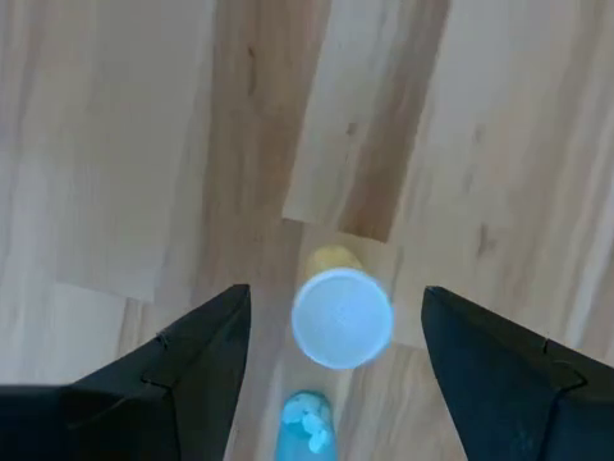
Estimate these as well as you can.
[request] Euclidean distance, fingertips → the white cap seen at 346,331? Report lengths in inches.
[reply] It measures 0.3 inches.
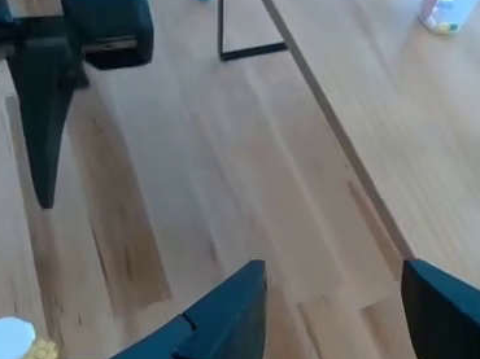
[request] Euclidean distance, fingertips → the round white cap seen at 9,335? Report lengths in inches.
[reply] It measures 8.9 inches.
